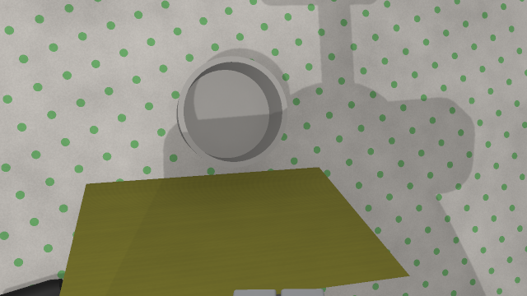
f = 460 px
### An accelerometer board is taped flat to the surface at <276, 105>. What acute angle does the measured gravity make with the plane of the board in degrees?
~2 deg

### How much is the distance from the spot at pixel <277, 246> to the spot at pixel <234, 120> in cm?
~8.9 cm

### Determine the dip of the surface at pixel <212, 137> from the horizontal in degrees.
~0 deg

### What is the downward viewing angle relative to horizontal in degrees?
~76 deg

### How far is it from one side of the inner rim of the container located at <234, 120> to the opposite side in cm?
~5.3 cm

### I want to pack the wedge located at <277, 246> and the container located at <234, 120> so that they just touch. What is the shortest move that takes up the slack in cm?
~0.7 cm

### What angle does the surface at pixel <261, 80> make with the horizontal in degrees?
~88 deg

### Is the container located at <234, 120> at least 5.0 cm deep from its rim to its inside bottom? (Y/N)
N

